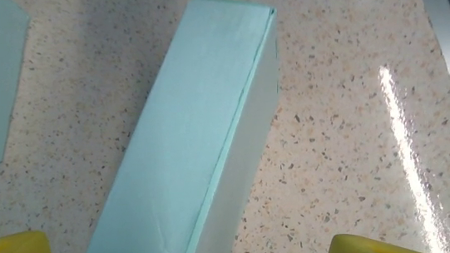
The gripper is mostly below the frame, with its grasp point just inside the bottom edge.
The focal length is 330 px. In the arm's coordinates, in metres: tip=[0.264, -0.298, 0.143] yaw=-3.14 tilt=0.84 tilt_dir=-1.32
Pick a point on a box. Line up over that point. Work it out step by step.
Box: at (184, 183)
Going straight down, the gripper lands at: (216, 249)
Gap right in the image ≈ -0.009 m
Gap up in the image ≈ 0.025 m
Image right, in the arm's axes = (cos(yaw), sin(yaw)) = (cos(-3.14), sin(-3.14)) = (-1.000, -0.002)
Image up, in the arm's axes = (-sin(yaw), cos(yaw)) = (0.002, -1.000)
Move = gap right · image right + gap up · image up = -0.009 · (-1.000, -0.002) + 0.025 · (0.002, -1.000) = (0.009, -0.025) m
Goal = tip + move = (0.264, -0.298) + (0.009, -0.025) = (0.273, -0.323) m
Length of the move = √(0.009² + (-0.025)²) = 0.027 m
Lined up before moving (within 0.02 m)? 0.027 ≥ 0.02, so no
